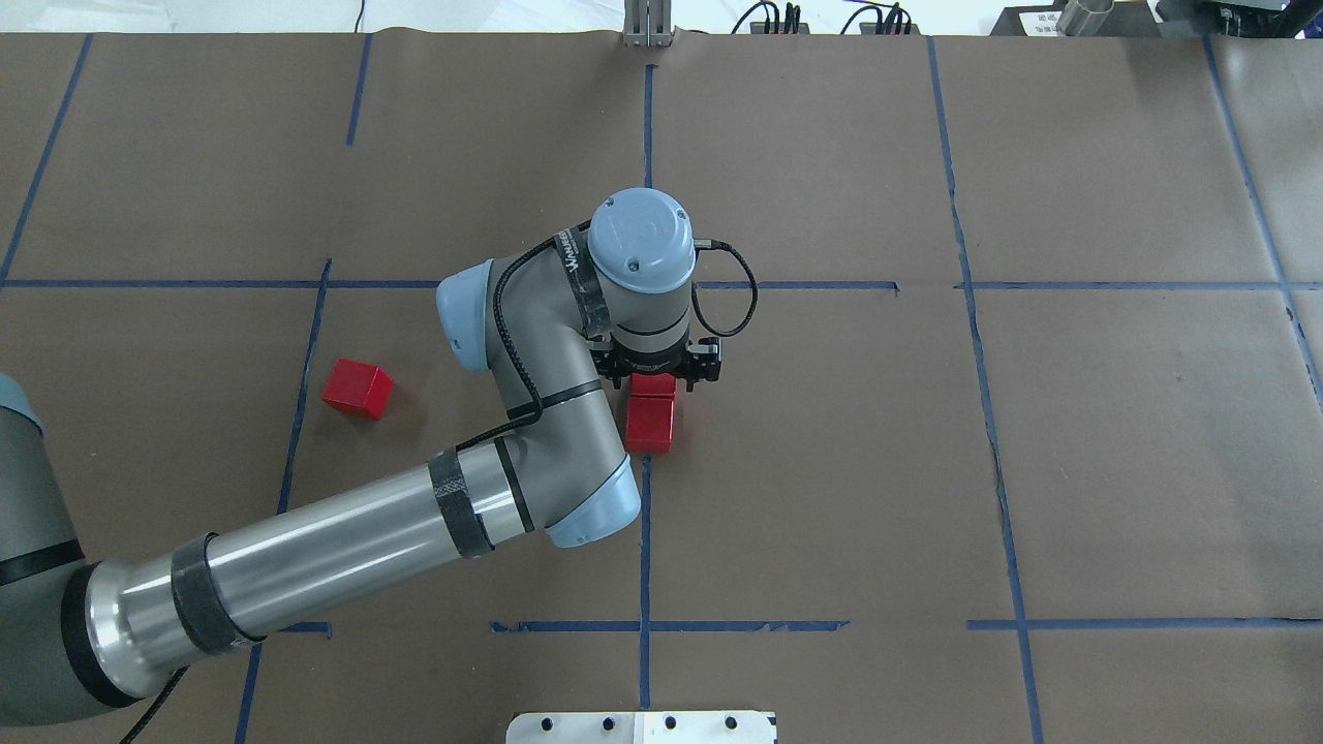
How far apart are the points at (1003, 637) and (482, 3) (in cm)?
119.3
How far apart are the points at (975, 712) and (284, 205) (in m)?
1.00
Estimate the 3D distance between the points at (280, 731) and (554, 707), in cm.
26.9
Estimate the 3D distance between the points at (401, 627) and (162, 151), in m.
0.72
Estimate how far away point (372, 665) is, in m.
0.74
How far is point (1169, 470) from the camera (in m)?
0.82
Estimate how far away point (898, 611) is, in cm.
76.5
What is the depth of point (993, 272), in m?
0.90
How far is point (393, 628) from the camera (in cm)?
75.4
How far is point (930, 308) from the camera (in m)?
0.89
